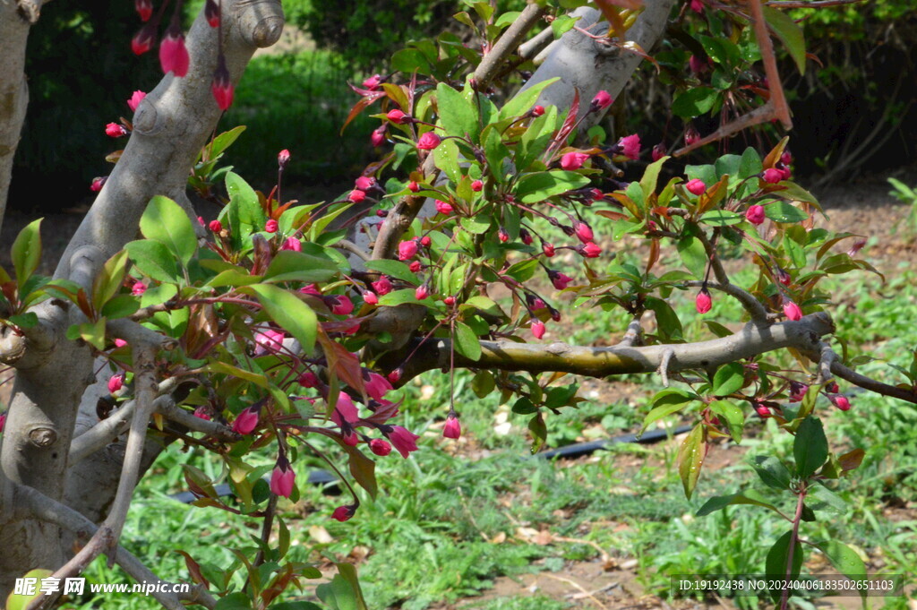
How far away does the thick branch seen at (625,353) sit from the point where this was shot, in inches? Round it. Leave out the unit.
45

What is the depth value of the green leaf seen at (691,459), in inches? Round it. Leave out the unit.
44

